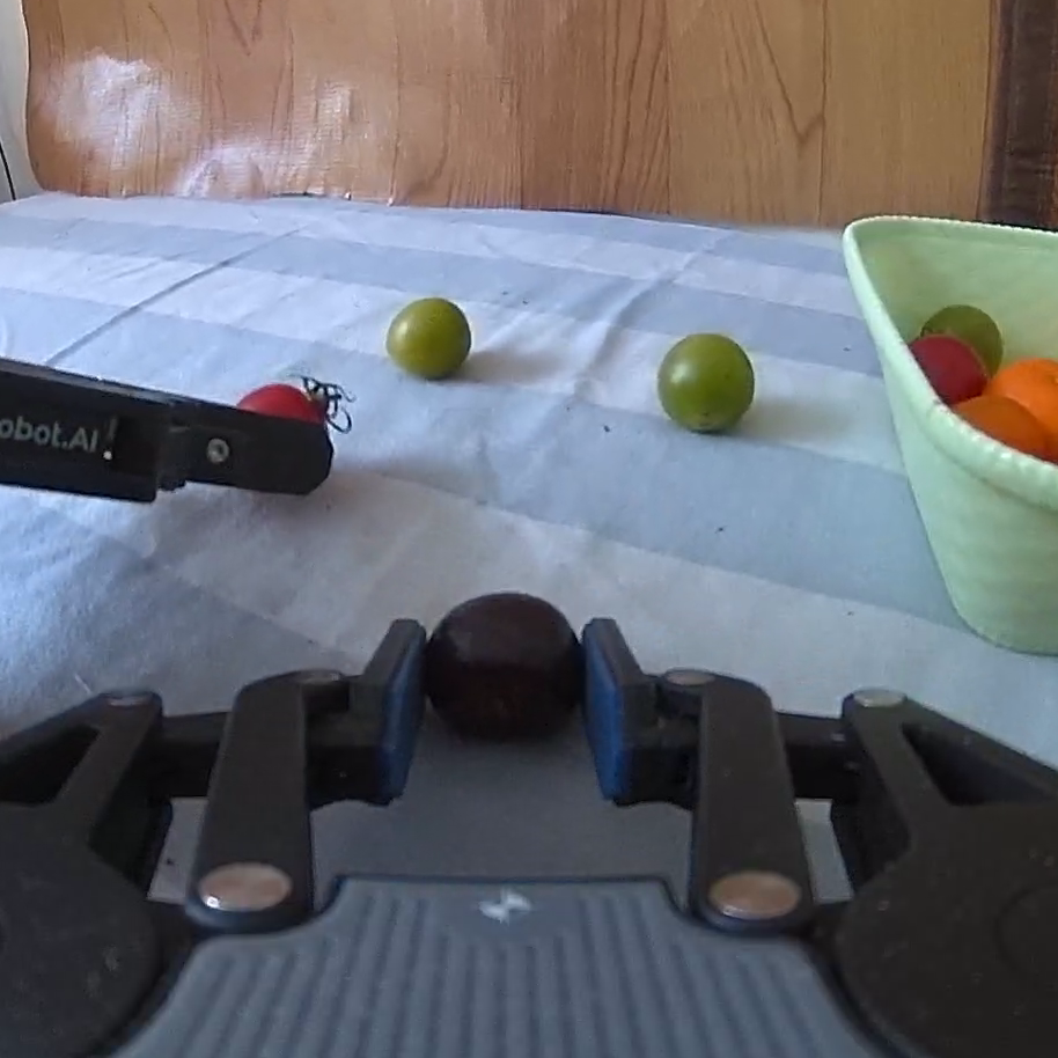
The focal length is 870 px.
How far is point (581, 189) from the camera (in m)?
0.499
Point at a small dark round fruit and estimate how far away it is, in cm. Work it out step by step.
Location: (502, 667)
Endpoints: (504, 593), (504, 740)
Span in the image = 740 − 593 = 147 px
True span ≈ 2.4 cm
Distance from the camera = focal length × true span / span in the image = 870 × 2.4 / 147 = 14.2 cm
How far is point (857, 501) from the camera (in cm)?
21.3
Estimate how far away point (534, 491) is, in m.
0.227
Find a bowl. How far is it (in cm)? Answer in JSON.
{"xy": [1049, 558], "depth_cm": 13.7}
